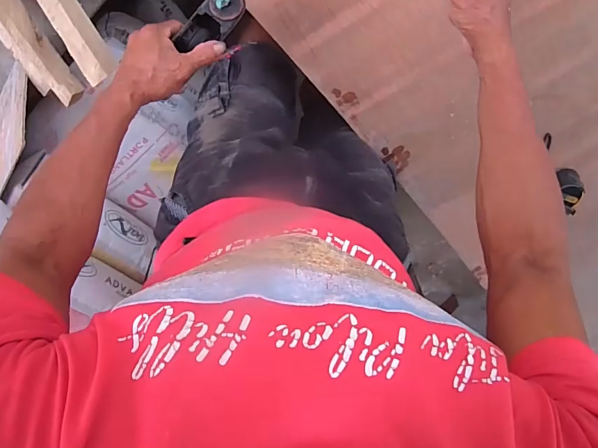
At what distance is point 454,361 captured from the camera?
0.22 meters

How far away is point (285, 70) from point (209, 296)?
0.54 m

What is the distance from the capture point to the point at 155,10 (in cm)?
81.9

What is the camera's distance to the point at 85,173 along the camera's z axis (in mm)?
358

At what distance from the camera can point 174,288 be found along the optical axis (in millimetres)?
239

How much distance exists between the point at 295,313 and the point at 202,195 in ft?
0.99

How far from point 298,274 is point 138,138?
0.55 metres

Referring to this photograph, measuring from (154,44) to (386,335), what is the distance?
1.219 ft

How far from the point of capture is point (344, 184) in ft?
1.76

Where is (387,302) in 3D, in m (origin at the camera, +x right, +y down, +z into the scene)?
(0.052, 0.047, 0.246)

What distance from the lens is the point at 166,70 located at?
1.348 feet

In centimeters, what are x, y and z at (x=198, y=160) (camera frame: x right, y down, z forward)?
(-13.1, -8.1, 54.2)

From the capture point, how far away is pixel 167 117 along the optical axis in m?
0.69

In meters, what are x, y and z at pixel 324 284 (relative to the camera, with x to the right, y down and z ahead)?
(0.015, 0.036, 0.253)

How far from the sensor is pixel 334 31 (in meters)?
0.53

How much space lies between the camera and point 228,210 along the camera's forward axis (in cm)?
45.8
